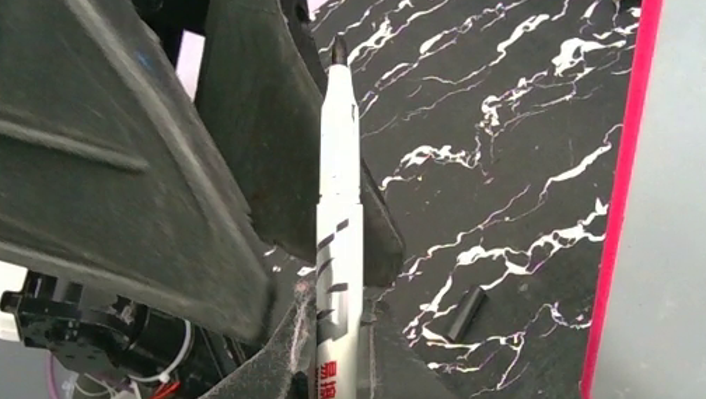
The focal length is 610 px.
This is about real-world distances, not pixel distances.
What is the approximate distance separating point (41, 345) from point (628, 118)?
0.365 m

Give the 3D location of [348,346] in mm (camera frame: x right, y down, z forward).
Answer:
(-1, 27, 110)

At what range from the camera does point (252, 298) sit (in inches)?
4.05

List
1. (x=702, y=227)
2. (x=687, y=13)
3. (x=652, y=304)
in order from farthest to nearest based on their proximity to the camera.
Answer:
(x=652, y=304) > (x=702, y=227) > (x=687, y=13)

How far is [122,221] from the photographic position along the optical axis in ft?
0.366

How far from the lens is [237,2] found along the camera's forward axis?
6.55 inches

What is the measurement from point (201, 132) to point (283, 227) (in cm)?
6.2

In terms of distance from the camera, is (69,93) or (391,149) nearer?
(69,93)

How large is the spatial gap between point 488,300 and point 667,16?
0.272 meters

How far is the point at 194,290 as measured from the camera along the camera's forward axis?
4.20 inches

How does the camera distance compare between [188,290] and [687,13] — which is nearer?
[188,290]

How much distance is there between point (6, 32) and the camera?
0.380 ft

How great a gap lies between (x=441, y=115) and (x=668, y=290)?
310 mm

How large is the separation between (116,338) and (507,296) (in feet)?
0.862

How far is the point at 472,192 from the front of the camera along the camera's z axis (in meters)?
0.460

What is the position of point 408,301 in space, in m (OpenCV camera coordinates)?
(0.040, 0.074, 0.433)

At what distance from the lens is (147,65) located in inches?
4.22

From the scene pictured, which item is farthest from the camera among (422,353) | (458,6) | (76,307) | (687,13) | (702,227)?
(458,6)

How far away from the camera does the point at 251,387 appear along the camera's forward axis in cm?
8.8

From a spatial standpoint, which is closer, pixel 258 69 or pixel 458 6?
pixel 258 69

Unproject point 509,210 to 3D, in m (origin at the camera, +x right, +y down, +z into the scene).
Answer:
(0.114, 0.009, 0.440)

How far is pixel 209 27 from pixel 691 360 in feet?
0.721

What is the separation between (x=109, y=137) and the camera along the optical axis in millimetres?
111
